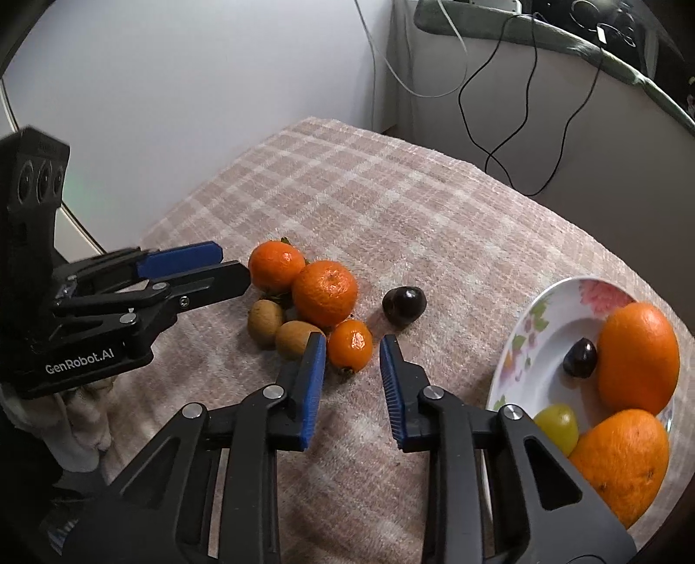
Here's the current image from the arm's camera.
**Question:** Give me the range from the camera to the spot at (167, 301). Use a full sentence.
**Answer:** Measured from the camera, the spot at (167, 301) is 9.5 cm away.

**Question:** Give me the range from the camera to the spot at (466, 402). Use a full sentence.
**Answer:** Measured from the camera, the spot at (466, 402) is 12.8 cm away.

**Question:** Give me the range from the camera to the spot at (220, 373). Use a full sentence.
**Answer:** Measured from the camera, the spot at (220, 373) is 14.9 cm away.

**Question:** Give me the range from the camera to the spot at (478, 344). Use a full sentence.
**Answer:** Measured from the camera, the spot at (478, 344) is 14.7 cm away.

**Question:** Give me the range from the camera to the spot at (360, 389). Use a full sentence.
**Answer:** Measured from the camera, the spot at (360, 389) is 14.0 cm away.

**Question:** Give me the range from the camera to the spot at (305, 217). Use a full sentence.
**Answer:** Measured from the camera, the spot at (305, 217) is 22.2 cm away.

